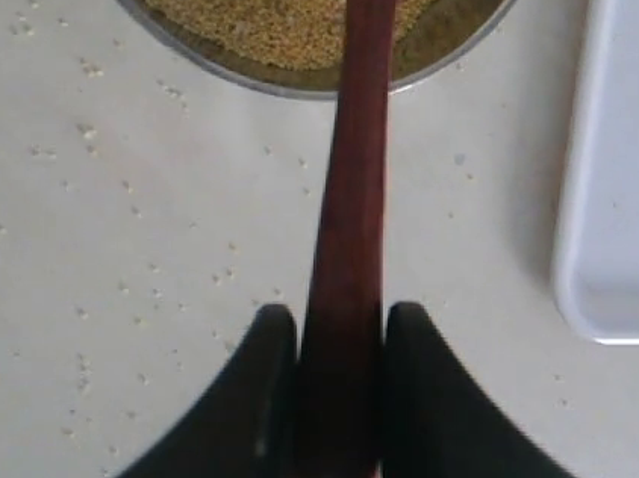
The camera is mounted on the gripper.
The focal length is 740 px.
Question: depth from camera for the wooden spoon seen at [356, 132]
Report lengths in centimetres. Return JSON.
Answer: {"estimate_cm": 10.7}

Question: What's the range from the camera to pixel [551, 359]? Report lengths in centimetres. Return JSON.
Answer: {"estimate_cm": 32.3}

Question: i need the depth for pixel [87, 303]
Report lengths in centimetres. Return JSON.
Answer: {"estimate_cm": 25.8}

Question: For this image, determine the depth of pixel [261, 415]. Report lengths in centimetres. Return JSON.
Answer: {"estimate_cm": 8.6}

